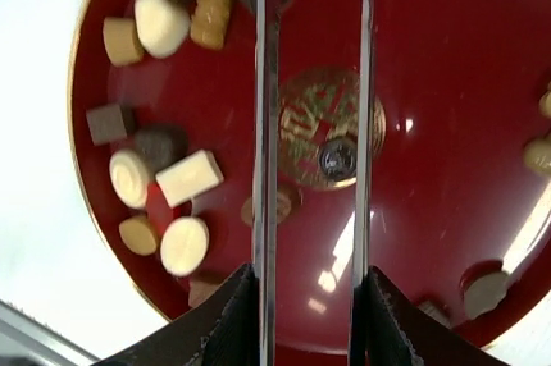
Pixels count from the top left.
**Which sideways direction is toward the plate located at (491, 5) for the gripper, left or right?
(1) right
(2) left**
(1)

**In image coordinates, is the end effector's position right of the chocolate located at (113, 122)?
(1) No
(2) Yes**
(2)

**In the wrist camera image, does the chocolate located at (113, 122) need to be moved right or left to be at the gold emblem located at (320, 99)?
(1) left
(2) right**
(2)

